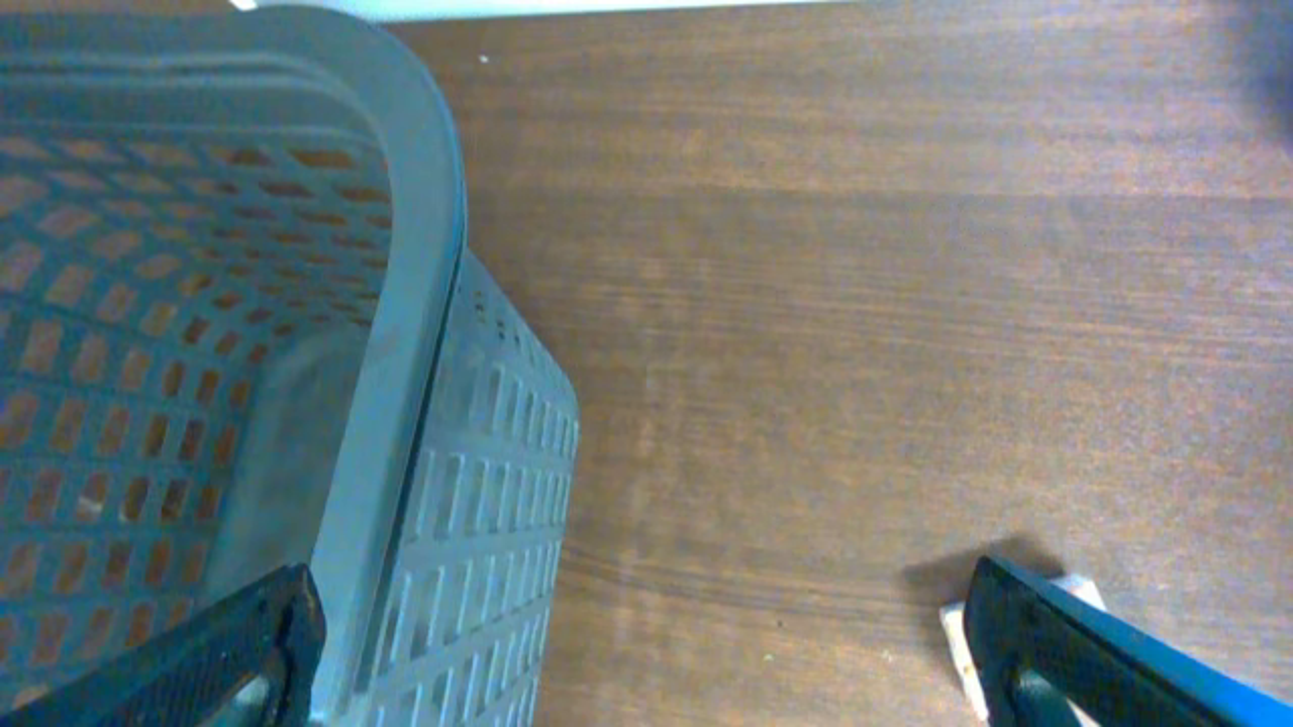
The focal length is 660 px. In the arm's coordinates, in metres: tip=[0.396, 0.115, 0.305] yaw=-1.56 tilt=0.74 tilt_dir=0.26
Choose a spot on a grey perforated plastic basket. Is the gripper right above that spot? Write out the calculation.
Grey perforated plastic basket: at (289, 394)
Going straight down, the gripper lands at: (757, 551)
Gap right in the picture ≈ -0.316 m
Gap up in the picture ≈ 0.099 m
Picture right, in the arm's axes = (cos(yaw), sin(yaw)) = (cos(-1.56), sin(-1.56)) = (0.011, -1.000)
Picture up, in the arm's axes = (-sin(yaw), cos(yaw)) = (1.000, 0.011)
Move = gap right × picture right + gap up × picture up = -0.316 × (0.011, -1.000) + 0.099 × (1.000, 0.011) = (0.096, 0.317) m
Target = tip + move = (0.396, 0.115) + (0.096, 0.317) = (0.492, 0.432) m
Length of the move = √(0.096² + 0.317²) = 0.331 m
Lined up (within 0.02 m)? 0.331 ≥ 0.02, so no
